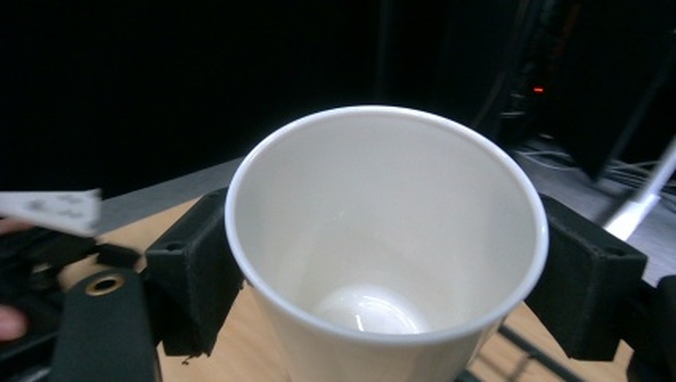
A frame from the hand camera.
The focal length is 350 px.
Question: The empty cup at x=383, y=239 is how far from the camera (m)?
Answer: About 0.14 m.

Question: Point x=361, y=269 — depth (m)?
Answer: About 0.15 m.

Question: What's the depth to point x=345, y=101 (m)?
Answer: About 1.39 m.

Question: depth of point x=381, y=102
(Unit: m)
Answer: About 1.43 m.

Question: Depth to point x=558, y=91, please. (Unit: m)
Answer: About 1.79 m.

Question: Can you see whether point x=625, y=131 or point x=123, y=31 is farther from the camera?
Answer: Point x=625, y=131.

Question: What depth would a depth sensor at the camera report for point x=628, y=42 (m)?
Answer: About 1.39 m.

